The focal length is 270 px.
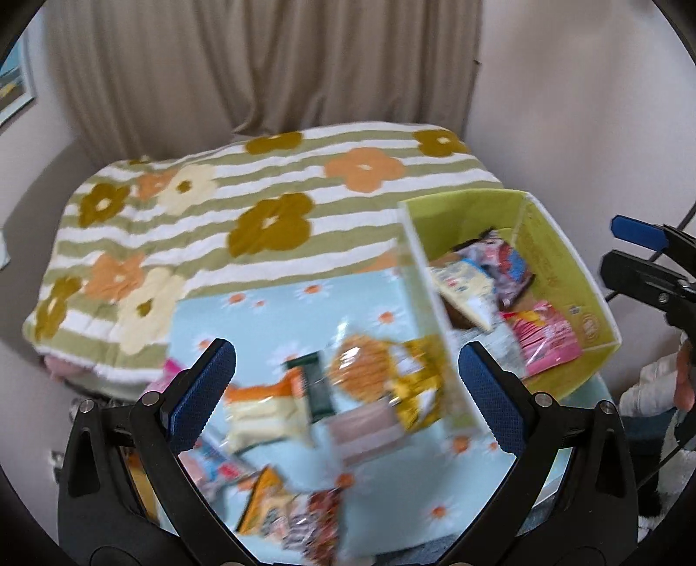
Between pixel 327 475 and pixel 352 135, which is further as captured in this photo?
pixel 352 135

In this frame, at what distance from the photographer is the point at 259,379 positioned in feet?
1.11

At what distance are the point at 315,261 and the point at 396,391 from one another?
467 millimetres

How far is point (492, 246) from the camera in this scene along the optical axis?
37.0cm

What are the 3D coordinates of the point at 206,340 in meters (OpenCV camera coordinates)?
(-0.226, 0.115, 0.373)

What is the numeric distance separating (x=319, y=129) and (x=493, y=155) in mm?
832

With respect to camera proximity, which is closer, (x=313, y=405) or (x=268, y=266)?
(x=313, y=405)

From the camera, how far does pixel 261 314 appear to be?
1.326 feet

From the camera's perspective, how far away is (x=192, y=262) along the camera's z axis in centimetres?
69.3

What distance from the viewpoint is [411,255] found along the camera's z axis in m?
0.32

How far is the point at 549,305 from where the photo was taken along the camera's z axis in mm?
318

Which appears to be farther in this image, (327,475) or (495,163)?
(495,163)

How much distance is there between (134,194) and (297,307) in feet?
3.49

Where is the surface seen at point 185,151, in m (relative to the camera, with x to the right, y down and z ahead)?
(-0.918, -0.654, 1.207)

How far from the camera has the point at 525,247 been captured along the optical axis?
1.340 ft

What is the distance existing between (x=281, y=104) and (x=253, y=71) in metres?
0.23

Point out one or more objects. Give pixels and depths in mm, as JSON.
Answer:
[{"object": "pink pack", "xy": [548, 344], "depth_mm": 273}, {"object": "light-blue flowered cloth", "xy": [279, 314], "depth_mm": 405}, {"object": "lime-green box", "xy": [561, 266], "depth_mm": 322}, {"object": "orange-and-cream pack", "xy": [266, 409], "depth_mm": 267}, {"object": "green-striped flower blanket", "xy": [270, 205], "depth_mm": 829}, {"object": "yellow chip bag", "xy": [418, 387], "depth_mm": 276}]

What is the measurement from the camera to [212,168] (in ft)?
3.14
